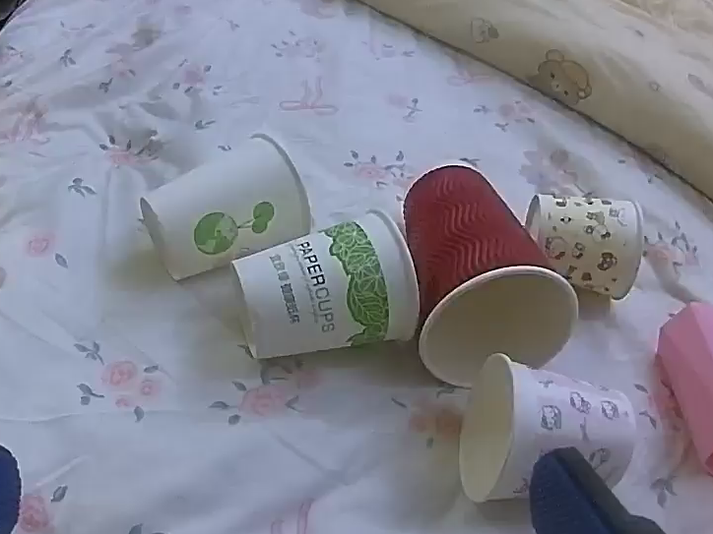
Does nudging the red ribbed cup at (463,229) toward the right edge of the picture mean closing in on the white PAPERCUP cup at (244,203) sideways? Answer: No
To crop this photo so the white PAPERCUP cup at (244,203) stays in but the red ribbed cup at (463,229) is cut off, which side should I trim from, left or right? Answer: Right
